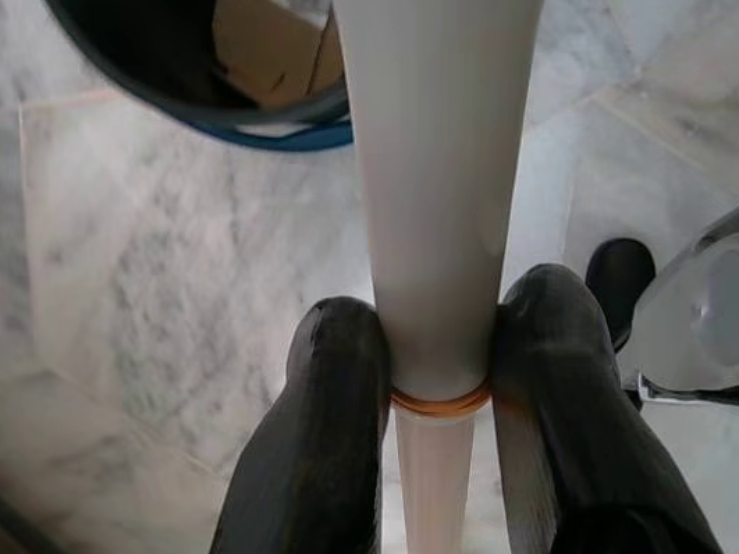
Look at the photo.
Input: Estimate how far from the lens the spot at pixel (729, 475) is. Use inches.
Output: 23.1 in
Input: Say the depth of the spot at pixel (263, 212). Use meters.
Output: 0.663 m
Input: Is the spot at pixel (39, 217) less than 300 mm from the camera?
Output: no
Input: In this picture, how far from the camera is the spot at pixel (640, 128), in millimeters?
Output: 566 mm
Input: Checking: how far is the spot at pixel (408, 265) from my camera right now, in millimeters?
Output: 83 mm
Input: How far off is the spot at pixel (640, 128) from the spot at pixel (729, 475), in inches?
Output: 15.1 in
